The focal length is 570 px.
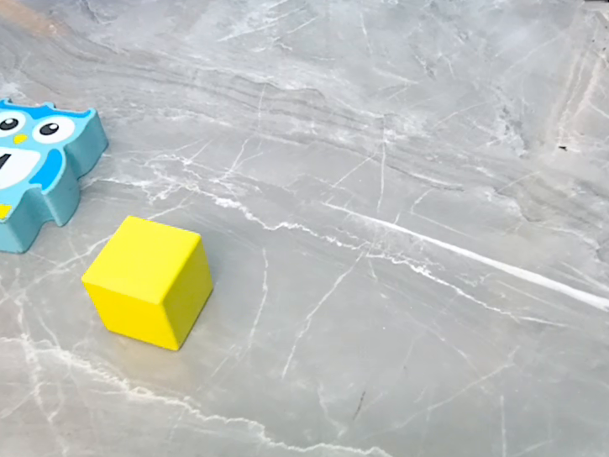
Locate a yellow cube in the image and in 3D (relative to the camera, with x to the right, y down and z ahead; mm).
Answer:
(150, 280), at (-50, 16, 191)

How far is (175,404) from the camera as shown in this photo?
193 millimetres

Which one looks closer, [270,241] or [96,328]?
[96,328]

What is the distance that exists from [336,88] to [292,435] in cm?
18.5

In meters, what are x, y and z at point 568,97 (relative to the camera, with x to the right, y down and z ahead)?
(0.144, -0.066, 0.300)

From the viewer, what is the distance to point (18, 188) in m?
0.24

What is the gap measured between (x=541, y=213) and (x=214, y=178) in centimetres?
14.8

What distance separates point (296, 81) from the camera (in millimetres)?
316

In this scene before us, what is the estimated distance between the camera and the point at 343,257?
0.23m

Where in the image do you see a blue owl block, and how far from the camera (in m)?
[12, 173], 0.242 m

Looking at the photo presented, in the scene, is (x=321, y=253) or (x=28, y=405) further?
(x=321, y=253)

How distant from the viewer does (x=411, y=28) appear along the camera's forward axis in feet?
1.14

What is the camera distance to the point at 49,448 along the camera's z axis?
7.30 inches

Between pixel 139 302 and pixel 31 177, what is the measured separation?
8.6 cm

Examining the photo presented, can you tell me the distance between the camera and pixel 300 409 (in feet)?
0.62

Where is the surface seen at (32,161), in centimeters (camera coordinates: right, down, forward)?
(-11.2, -2.5, 24.8)

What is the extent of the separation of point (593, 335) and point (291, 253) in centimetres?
12.1

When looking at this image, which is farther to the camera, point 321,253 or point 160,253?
point 321,253

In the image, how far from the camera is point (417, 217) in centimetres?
24.5
